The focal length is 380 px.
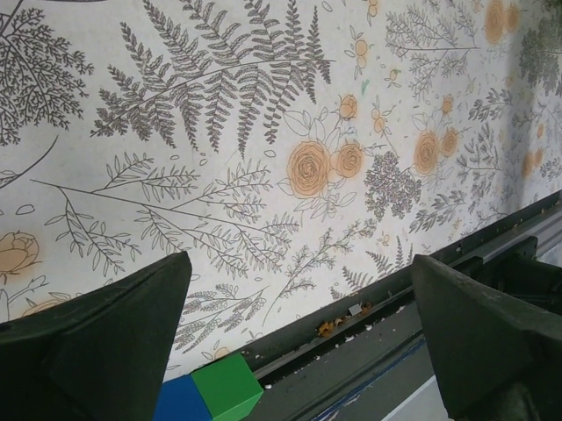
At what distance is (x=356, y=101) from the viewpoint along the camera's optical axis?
282 millimetres

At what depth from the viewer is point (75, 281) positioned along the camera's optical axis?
0.19m

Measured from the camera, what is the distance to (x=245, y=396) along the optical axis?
0.24 meters

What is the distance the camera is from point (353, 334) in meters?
0.34

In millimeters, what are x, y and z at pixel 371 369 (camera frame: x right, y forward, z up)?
(89, 361, -156)

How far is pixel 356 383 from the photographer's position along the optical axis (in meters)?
0.35

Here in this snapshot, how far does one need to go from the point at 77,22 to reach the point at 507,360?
201 mm

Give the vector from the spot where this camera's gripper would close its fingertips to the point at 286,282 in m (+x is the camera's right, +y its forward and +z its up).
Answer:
(-0.003, 0.124, -0.032)

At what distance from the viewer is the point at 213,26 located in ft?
0.68

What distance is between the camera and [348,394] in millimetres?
341

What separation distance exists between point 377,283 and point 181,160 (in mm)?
230

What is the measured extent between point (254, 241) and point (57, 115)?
12.8 cm

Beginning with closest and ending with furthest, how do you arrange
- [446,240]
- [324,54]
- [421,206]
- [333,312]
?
[324,54] → [333,312] → [421,206] → [446,240]

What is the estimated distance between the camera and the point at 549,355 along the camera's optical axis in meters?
0.06

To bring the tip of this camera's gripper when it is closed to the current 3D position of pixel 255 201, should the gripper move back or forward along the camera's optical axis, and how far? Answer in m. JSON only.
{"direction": "forward", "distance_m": 0.096}

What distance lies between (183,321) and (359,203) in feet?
0.53

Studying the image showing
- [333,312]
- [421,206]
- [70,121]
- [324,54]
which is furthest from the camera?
[421,206]

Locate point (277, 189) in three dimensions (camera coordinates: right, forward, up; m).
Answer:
(-0.002, 0.252, 0.014)

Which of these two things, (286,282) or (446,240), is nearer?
(286,282)

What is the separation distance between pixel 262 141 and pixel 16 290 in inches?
5.83

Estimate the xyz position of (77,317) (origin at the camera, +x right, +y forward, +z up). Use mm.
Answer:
(-44, 84, -23)

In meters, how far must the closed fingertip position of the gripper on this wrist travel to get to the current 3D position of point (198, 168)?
0.10

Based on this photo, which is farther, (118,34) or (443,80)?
(443,80)

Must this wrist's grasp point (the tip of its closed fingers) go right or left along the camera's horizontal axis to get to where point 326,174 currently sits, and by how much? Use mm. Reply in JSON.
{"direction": "right", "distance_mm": 26}

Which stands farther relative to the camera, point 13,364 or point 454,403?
point 454,403

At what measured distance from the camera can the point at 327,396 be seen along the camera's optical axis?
0.33 meters

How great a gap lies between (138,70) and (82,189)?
6.3 centimetres
